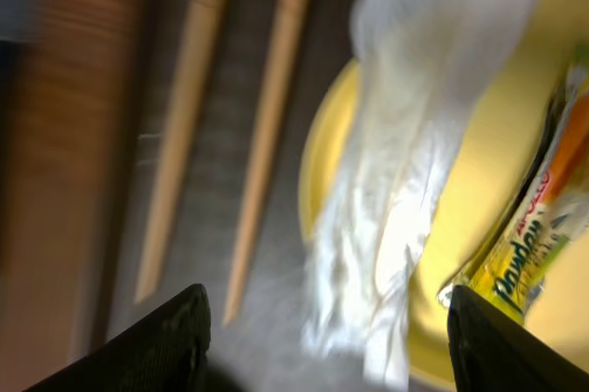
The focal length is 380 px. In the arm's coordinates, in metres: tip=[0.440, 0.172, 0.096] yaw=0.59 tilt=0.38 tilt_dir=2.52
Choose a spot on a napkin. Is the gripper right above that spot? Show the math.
Napkin: at (409, 147)
Spot straight below the gripper: (351, 237)
Gap right in the picture ≈ 0.027 m
Gap up in the picture ≈ 0.044 m
Picture right, in the arm's axes = (cos(yaw), sin(yaw)) = (cos(0.59), sin(0.59)) = (0.831, 0.556)
Picture up, in the arm's axes = (-sin(yaw), cos(yaw)) = (-0.556, 0.831)
Move = gap right · picture right + gap up · picture up = 0.027 · (0.831, 0.556) + 0.044 · (-0.556, 0.831) = (-0.002, 0.052) m
Target = tip + move = (0.440, 0.172) + (-0.002, 0.052) = (0.438, 0.224) m
Length of the move = √((-0.002)² + 0.052²) = 0.052 m
Lined up (within 0.02 m)? 0.052 ≥ 0.02, so no
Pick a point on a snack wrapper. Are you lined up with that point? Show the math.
Snack wrapper: at (562, 193)
Spot straight below the gripper: (351, 237)
Gap right in the picture ≈ 0.091 m
Gap up in the picture ≈ 0.025 m
Picture right, in the arm's axes = (cos(yaw), sin(yaw)) = (cos(0.59), sin(0.59)) = (0.831, 0.556)
Picture up, in the arm's axes = (-sin(yaw), cos(yaw)) = (-0.556, 0.831)
Move = gap right · picture right + gap up · picture up = 0.091 · (0.831, 0.556) + 0.025 · (-0.556, 0.831) = (0.062, 0.071) m
Target = tip + move = (0.440, 0.172) + (0.062, 0.071) = (0.502, 0.243) m
Length of the move = √(0.062² + 0.071²) = 0.094 m
Lined up (within 0.02 m)? 0.094 ≥ 0.02, so no
